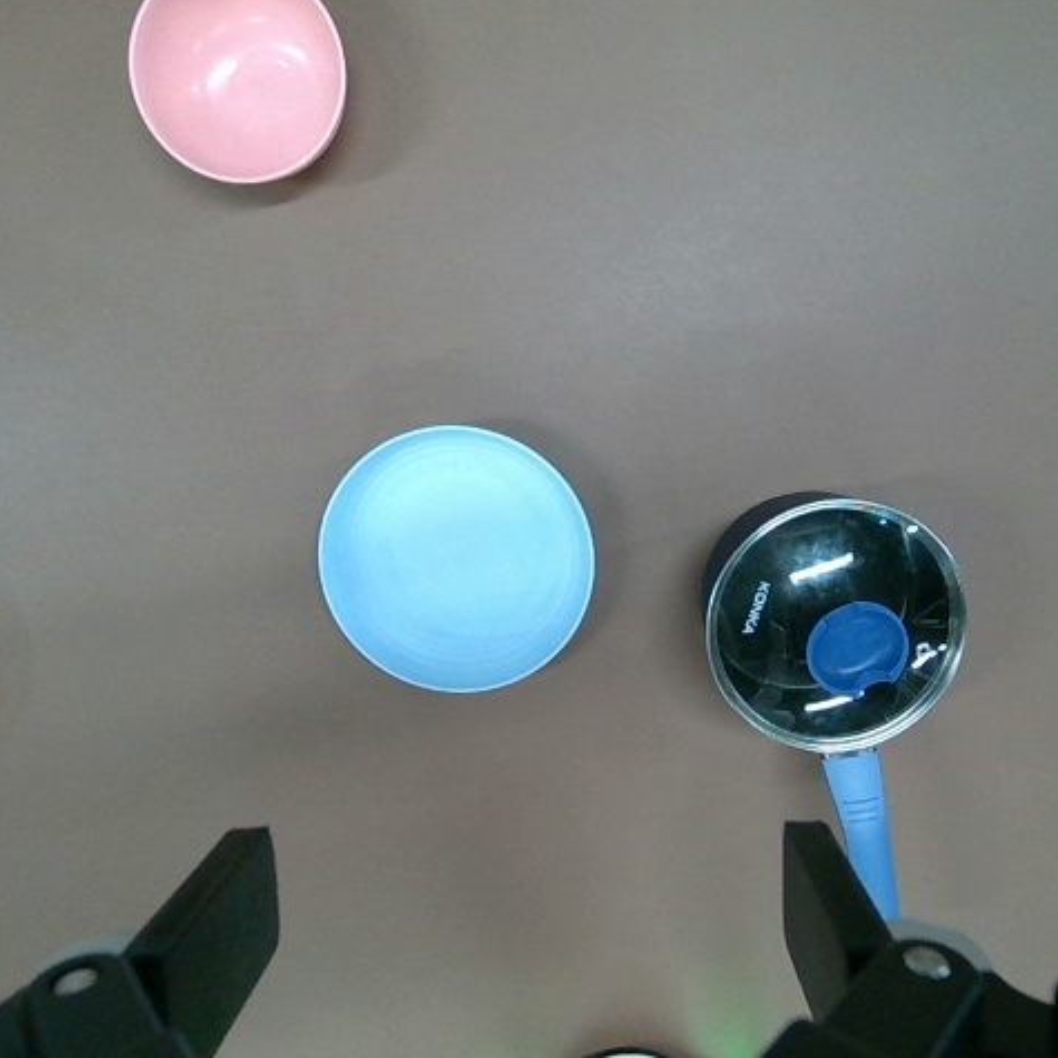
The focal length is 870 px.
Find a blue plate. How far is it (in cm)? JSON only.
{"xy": [459, 557], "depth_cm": 64.6}
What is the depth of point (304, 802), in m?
0.68
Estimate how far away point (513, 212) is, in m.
0.60
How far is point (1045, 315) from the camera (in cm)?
61.0
